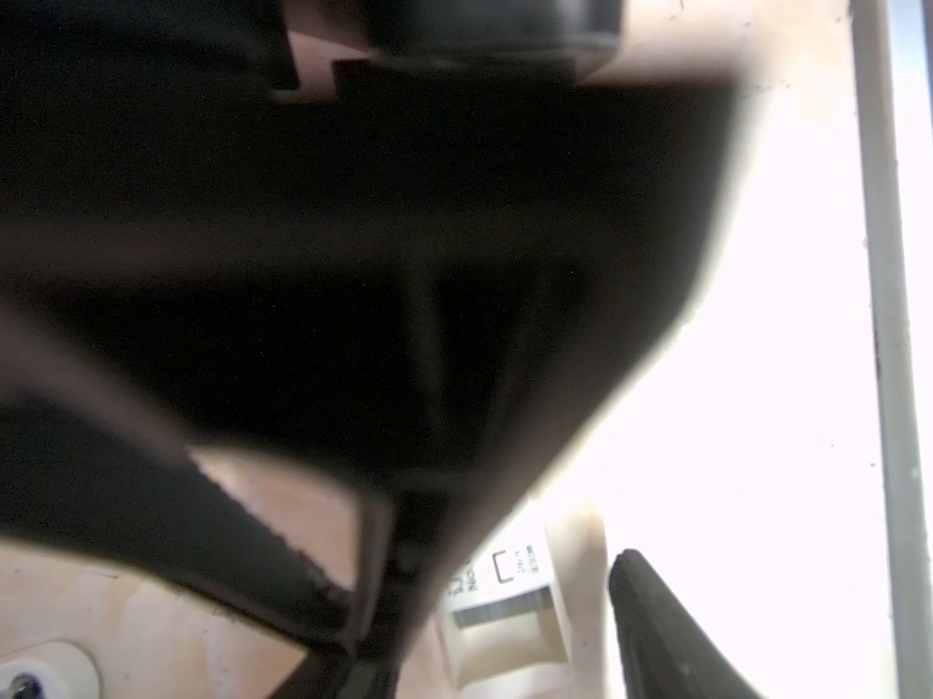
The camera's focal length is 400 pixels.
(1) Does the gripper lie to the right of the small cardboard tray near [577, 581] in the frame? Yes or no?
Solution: no
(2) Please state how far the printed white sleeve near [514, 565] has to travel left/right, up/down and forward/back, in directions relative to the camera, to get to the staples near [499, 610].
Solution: 0.4 cm to the left / 1.1 cm down / 0.1 cm back
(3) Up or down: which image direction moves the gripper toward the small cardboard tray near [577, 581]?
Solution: down
